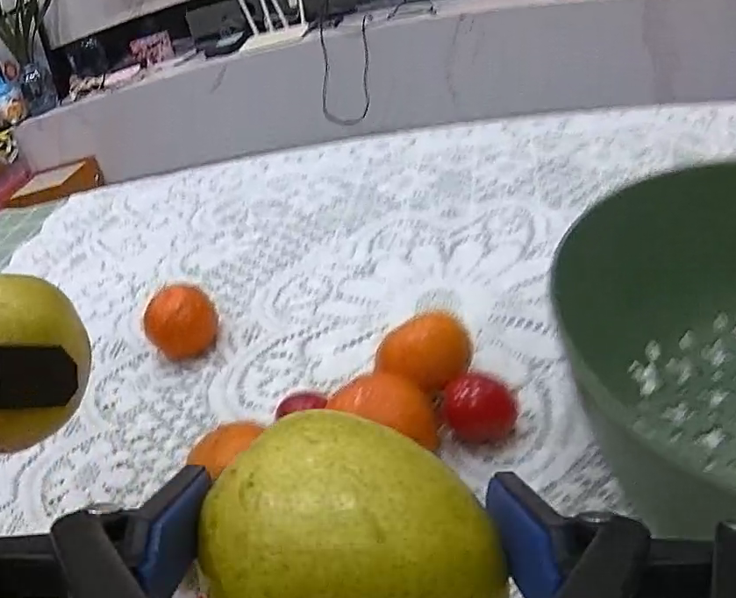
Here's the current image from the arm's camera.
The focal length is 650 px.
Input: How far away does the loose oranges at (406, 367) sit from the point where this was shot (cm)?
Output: 27.8
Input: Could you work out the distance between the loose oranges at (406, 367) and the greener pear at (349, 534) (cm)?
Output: 17.5
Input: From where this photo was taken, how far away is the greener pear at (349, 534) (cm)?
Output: 10.5
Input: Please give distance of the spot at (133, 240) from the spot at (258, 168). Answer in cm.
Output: 14.1
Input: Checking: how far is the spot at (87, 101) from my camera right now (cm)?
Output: 190.8
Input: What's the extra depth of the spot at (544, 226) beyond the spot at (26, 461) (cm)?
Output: 7.8
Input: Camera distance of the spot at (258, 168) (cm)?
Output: 61.8
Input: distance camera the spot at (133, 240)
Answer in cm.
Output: 55.1
